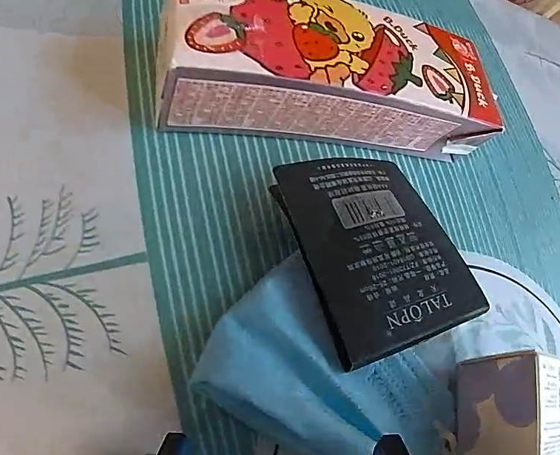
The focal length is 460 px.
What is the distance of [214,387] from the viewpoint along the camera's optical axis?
0.120m

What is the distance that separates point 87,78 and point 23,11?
57 mm

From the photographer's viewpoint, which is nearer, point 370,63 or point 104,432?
point 104,432

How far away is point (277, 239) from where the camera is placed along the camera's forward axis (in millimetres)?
161

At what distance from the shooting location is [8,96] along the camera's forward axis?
0.491 ft

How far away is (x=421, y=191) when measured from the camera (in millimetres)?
192

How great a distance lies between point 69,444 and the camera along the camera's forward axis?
4.51 inches

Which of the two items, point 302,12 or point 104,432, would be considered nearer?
point 104,432

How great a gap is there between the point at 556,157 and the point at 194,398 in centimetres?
25.3

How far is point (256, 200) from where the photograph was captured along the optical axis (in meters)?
0.164

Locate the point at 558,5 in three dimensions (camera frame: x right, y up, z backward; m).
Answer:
(0.339, 0.304, -0.451)

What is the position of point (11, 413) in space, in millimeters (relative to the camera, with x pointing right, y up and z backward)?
(-82, -52, -112)

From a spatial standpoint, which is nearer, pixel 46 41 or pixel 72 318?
pixel 72 318

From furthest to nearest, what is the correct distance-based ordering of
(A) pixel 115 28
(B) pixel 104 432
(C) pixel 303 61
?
(A) pixel 115 28, (C) pixel 303 61, (B) pixel 104 432

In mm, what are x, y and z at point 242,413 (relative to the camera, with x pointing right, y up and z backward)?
(-11, -53, -122)

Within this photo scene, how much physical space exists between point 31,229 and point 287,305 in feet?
0.287

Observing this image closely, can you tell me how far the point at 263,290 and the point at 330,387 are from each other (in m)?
0.035

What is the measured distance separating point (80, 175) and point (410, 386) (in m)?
0.137

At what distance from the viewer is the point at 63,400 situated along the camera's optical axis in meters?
0.119

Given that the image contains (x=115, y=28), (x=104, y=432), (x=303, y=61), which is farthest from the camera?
(x=115, y=28)

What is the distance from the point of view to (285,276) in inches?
5.57

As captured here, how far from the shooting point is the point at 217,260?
151 millimetres

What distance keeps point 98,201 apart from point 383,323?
102mm
